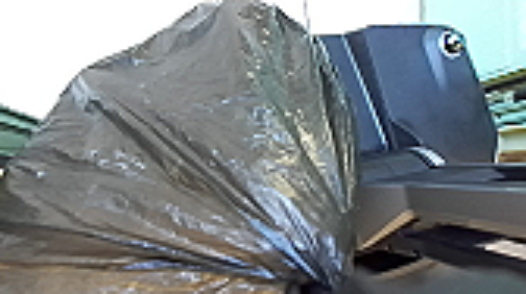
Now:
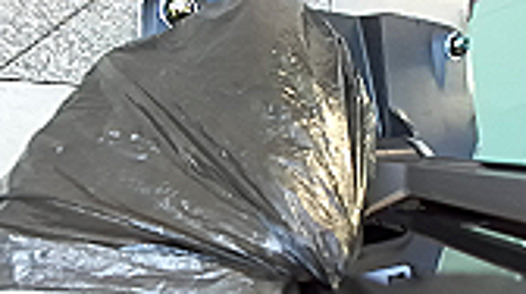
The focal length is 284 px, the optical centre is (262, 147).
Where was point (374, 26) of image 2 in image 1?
[360, 40]
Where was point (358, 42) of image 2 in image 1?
[348, 60]
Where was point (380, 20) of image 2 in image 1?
[364, 32]
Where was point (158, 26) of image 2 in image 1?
hidden
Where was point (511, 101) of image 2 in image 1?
out of view
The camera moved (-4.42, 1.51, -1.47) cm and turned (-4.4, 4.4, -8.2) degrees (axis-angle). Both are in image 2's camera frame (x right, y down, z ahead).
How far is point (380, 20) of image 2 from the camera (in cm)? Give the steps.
Same point in image 1: (364, 32)
Lens distortion: small
Without the rotation = (364, 32) rotated by (4.4, -4.4, 8.2) degrees = (360, 24)
Disparity in x = 360 - 380 = -20 px
Pixels from centre = 360 - 262 = 98 px
Depth = (focal length × move right - pixels from centre × move ahead) / disparity = (284 × (-4.42) - 98 × (-1.47)) / (-20) = (-1255.28 - (-144.06)) / (-20) = -1111.22 / (-20) = 55.6 cm
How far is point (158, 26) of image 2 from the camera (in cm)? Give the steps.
Same point in image 1: hidden, so can't triangulate
Estimated depth ≈ 42.2 cm
